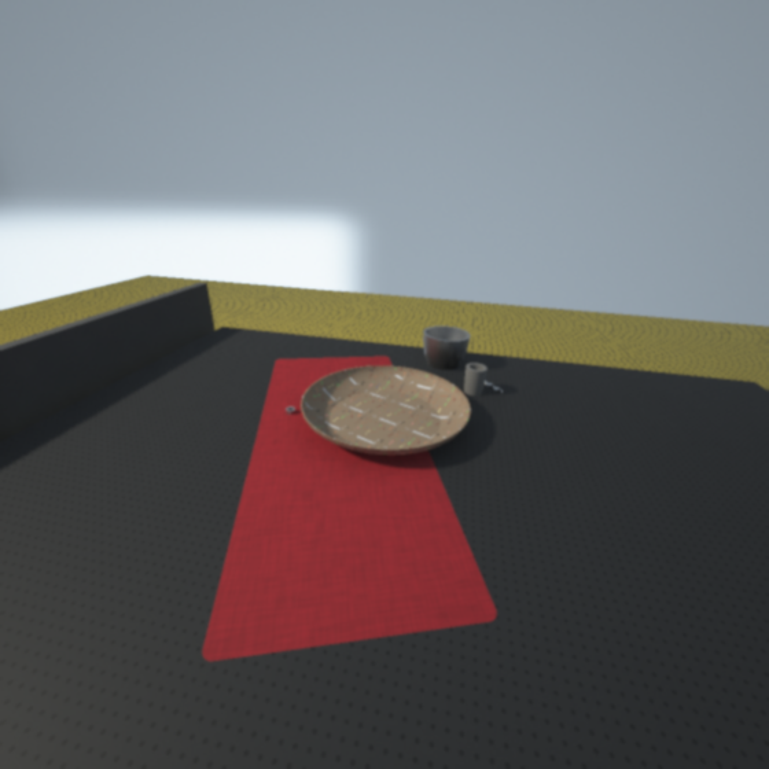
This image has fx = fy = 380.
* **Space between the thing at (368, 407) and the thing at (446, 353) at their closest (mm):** 83
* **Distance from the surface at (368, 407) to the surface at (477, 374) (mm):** 193
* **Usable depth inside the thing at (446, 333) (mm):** 60
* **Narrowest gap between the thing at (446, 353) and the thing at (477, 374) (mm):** 65
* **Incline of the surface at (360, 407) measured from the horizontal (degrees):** 0
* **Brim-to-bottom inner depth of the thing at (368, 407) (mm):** 30
